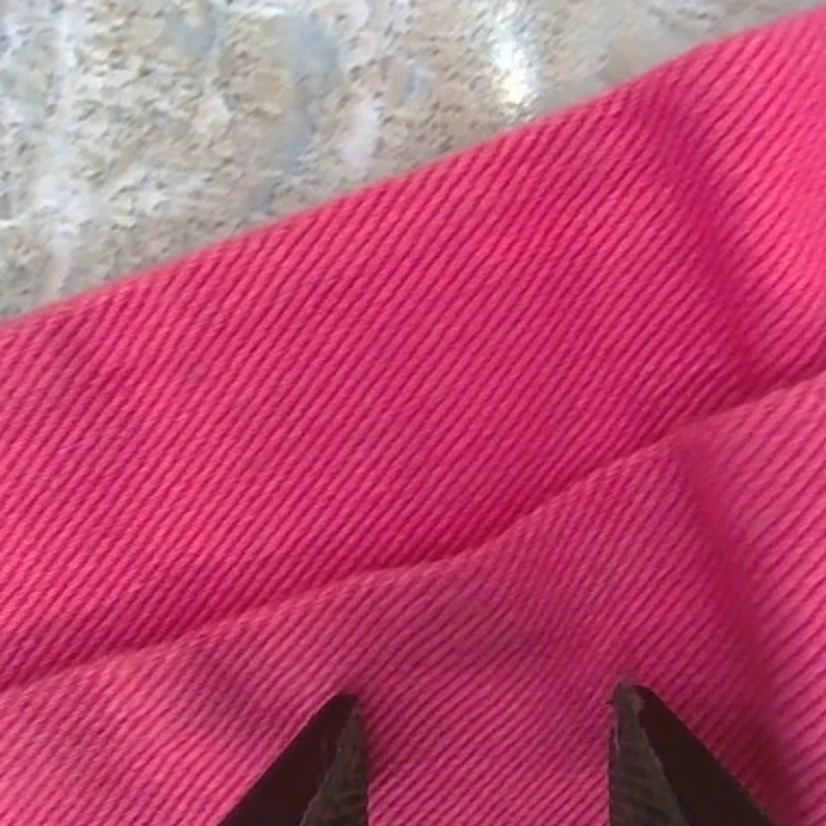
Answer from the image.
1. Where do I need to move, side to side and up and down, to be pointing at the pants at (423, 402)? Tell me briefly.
You'd go 0.8 cm to the left and 3.4 cm up.
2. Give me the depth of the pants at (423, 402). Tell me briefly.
Maybe 9.3 cm.
